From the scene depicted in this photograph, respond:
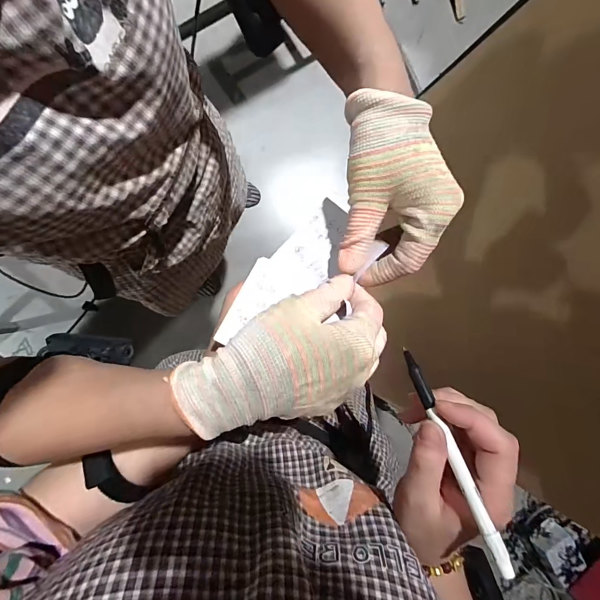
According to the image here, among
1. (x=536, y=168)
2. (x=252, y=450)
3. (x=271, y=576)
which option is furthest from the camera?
(x=536, y=168)

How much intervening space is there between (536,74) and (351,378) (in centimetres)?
89.4

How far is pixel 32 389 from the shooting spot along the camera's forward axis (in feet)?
0.741

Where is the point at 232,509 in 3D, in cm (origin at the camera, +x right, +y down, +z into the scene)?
(-4.2, 13.2, 22.0)

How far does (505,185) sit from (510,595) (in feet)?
5.904

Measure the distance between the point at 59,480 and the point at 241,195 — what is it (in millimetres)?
672

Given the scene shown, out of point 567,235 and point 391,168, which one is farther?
point 567,235

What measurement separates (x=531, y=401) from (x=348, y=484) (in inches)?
27.32

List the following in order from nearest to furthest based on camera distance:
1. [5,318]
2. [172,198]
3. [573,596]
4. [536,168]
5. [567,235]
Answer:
[172,198], [567,235], [536,168], [5,318], [573,596]

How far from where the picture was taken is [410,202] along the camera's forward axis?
23.0 cm

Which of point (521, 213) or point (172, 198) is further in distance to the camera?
point (521, 213)

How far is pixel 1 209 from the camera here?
26.1 centimetres

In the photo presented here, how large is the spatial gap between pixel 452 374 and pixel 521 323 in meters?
0.287

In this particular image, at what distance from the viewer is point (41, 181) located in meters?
0.267

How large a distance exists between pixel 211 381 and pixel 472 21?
1.891 meters

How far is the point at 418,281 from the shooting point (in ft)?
3.472

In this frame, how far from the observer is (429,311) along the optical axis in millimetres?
1045

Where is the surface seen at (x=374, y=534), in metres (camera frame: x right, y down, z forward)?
(0.050, 0.157, 0.235)

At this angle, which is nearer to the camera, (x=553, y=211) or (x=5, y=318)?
(x=553, y=211)

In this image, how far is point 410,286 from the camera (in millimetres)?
1093

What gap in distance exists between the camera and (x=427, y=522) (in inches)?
9.02

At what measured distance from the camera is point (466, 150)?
967mm

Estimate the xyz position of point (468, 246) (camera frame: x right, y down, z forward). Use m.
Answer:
(0.427, -0.134, 0.885)
